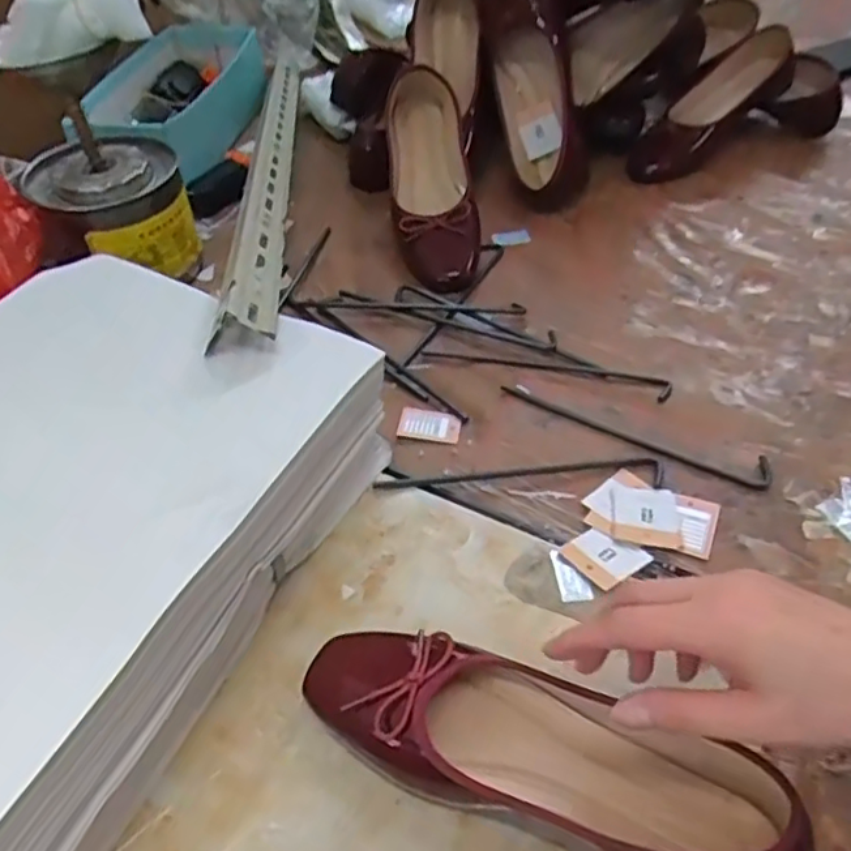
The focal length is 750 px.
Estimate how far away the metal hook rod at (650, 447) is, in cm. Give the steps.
Endpoints: (504, 392), (771, 470)
Actual span: about 21.9 cm
Span in pixels = sqrt((771 - 504)^2 + (470 - 392)^2) = 278 px
Depth = focal length * actual span / span in pixels = 750 * 21.9 / 278 = 59.1 cm
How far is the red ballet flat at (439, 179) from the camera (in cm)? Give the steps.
Endpoints: (406, 66), (449, 291)
Actual span: about 23.9 cm
Span in pixels = sqrt((449 - 406)^2 + (291 - 66)^2) = 229 px
Depth = focal length * actual span / span in pixels = 750 * 23.9 / 229 = 78.3 cm
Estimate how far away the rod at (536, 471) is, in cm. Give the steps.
Endpoints: (380, 480), (662, 474)
Actual span: about 21.3 cm
Span in pixels = sqrt((662 - 380)^2 + (480 - 474)^2) = 282 px
Depth = focal length * actual span / span in pixels = 750 * 21.3 / 282 = 56.6 cm
